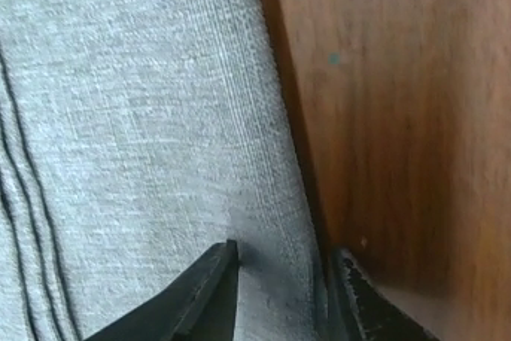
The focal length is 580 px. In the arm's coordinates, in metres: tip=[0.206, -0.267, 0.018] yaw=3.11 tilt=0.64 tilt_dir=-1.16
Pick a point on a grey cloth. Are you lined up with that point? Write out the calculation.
Grey cloth: at (57, 121)
Going straight down, the gripper lands at: (281, 259)
Gap right in the image ~ -0.061 m
Gap up in the image ~ 0.033 m
Image right, in the arm's axes = (cos(yaw), sin(yaw)) = (cos(3.11), sin(3.11)) = (-1.000, 0.032)
Image up, in the arm's axes = (-sin(yaw), cos(yaw)) = (-0.032, -1.000)
Move = gap right * image right + gap up * image up = -0.061 * (-1.000, 0.032) + 0.033 * (-0.032, -1.000) = (0.060, -0.035) m
New position = tip + move = (0.206, -0.267) + (0.060, -0.035) = (0.266, -0.302) m
Length of the move = sqrt(0.060**2 + (-0.035)**2) = 0.069 m
Lined up (within 0.02 m)? 0.069 >= 0.02, so no
